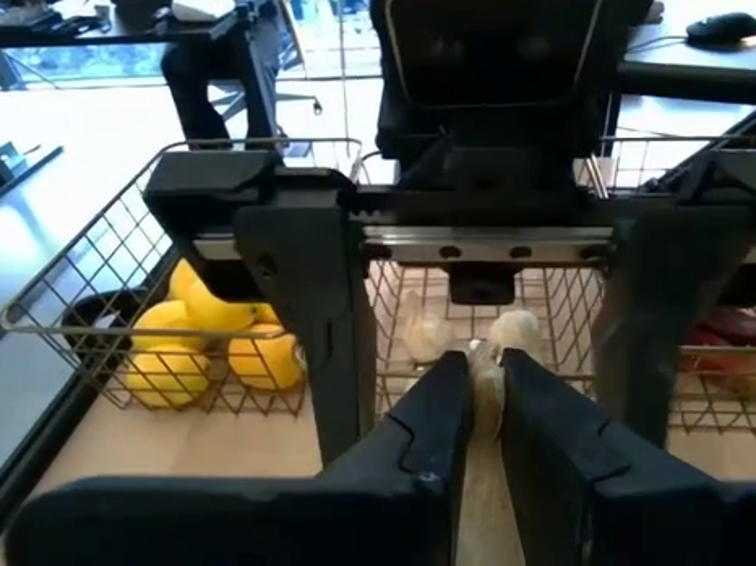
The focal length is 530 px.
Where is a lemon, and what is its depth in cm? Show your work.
Pixel: (166, 380)
Edge pixels: (125, 376), (205, 376)
Apparent size = 205 − 125 = 80 px
Actual size ≈ 6.7 cm
Distance from the camera = focal length × actual size / apparent size = 530 × 6.7 / 80 = 44.4 cm
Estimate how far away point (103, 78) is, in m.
3.393
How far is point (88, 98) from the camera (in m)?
3.414
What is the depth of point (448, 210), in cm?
14.5
